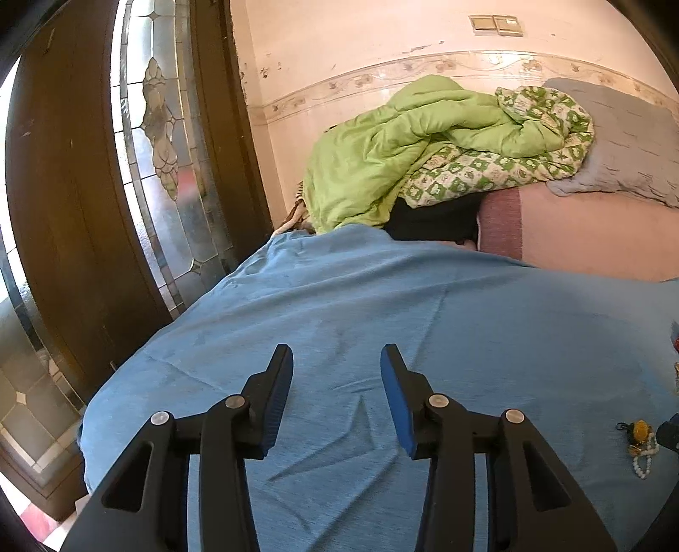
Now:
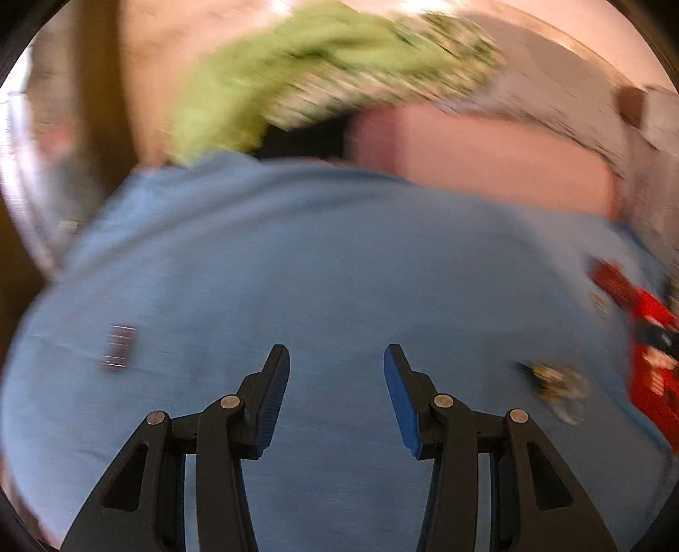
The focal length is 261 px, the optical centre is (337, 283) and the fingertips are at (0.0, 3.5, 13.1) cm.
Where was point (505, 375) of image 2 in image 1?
[597, 438]
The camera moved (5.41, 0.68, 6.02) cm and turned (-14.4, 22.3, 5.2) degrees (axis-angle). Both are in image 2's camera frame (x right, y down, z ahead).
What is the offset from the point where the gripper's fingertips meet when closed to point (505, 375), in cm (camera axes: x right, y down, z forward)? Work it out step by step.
Same point in image 1: (597, 438)
Lens distortion: too large to triangulate
Estimated depth ≈ 18.4 cm
Right of the camera ≈ 14.7 cm
Down from the camera ≈ 8.0 cm
Offset = (right, down, depth) - fingertips = (14.7, 8.0, 18.4) - (0.0, 3.5, 13.1) = (14.7, 4.5, 5.3) cm
Between the fingers? no
